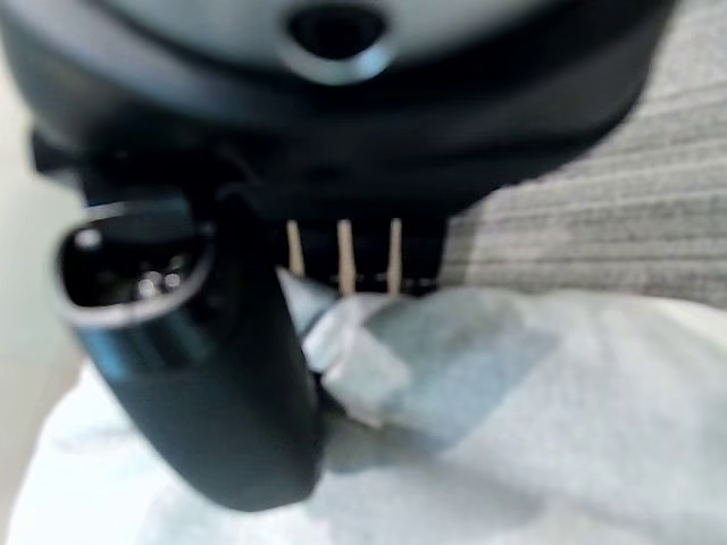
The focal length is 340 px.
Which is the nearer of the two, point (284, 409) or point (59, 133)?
point (59, 133)

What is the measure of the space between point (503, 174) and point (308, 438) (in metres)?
0.089

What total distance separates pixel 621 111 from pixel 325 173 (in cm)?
5.3

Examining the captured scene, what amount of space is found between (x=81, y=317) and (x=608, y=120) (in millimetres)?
91

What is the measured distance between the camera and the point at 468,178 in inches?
2.61

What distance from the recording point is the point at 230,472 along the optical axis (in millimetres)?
85

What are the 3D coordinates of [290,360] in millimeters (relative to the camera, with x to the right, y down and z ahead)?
(-18, 19, 86)

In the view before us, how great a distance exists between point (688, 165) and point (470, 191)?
0.329 m

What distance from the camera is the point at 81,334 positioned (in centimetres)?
5.0

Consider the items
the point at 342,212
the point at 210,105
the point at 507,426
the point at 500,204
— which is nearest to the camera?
the point at 210,105

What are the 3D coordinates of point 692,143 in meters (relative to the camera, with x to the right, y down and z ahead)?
(0.273, -0.115, 0.277)

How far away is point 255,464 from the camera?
0.289ft

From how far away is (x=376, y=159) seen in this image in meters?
0.059

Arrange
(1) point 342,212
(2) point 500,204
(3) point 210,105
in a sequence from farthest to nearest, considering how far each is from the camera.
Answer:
(2) point 500,204, (1) point 342,212, (3) point 210,105

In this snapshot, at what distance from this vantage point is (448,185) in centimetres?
6.8

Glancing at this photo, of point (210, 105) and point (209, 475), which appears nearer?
point (210, 105)

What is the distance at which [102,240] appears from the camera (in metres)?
0.056

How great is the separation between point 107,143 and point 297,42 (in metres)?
0.033

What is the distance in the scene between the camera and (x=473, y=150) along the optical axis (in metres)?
0.059

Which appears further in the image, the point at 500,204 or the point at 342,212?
the point at 500,204

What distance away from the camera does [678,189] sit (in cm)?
27.7

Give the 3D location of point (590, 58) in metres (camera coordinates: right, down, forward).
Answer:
(0.033, -0.032, 0.049)
